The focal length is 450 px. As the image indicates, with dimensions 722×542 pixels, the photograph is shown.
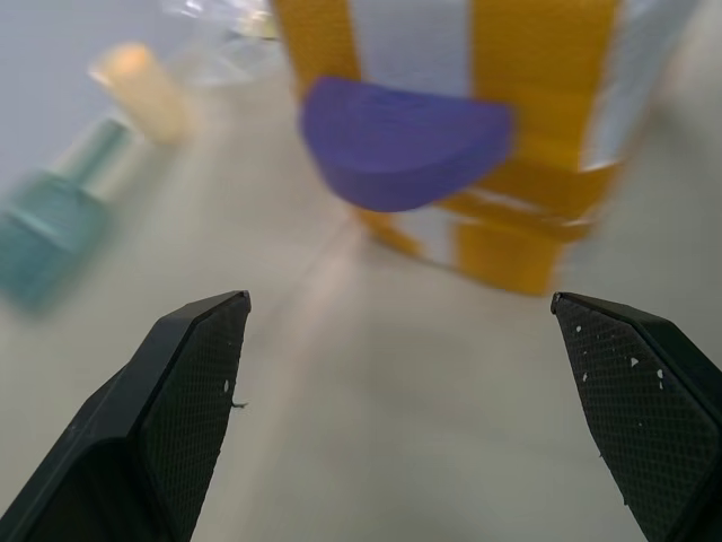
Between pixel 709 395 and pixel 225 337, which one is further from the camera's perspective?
pixel 225 337

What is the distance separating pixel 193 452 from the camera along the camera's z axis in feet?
0.228

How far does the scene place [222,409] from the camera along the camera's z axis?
0.272ft

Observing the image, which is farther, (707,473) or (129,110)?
(129,110)

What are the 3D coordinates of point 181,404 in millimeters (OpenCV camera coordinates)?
(-27, 20, 66)

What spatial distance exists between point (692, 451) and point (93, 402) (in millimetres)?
84

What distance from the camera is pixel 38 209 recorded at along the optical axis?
1.342ft

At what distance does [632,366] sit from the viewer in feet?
0.242

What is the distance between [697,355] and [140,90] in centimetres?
47.2

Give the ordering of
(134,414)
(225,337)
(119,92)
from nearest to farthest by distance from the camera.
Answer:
(134,414) → (225,337) → (119,92)

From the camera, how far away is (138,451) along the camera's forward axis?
0.056m

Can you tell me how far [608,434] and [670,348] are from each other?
0.022m

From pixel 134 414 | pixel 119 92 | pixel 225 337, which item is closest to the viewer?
pixel 134 414

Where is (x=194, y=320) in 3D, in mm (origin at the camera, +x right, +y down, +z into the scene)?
(-28, 8, 75)

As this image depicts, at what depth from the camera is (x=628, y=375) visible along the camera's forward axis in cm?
7.5

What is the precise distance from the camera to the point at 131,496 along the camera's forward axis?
2.28 inches

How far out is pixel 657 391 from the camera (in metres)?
0.068

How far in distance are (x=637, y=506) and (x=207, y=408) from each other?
0.240 feet

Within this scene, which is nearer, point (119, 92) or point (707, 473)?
point (707, 473)

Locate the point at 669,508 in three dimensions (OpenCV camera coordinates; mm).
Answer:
(45, 35, 65)

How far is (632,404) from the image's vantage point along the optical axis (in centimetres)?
7.4

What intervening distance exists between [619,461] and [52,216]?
46.8cm
